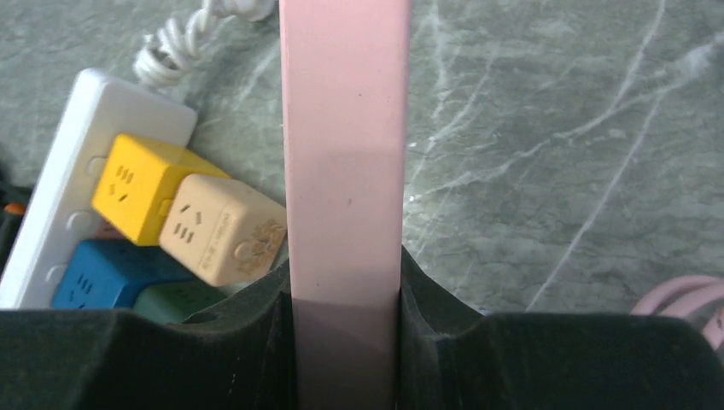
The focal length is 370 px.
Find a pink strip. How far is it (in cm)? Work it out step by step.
Pixel: (344, 145)
Edges: (287, 205), (401, 205)
Apparent size = 401 − 287 = 114 px
True size ≈ 2.7 cm
Depth = focal length × true size ÷ apparent size = 370 × 2.7 ÷ 114 = 8.8 cm
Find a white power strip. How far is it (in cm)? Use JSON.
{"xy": [51, 222], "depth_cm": 24.7}
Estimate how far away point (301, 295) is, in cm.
9.3
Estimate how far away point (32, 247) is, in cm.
24.9
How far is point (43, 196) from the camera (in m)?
0.249
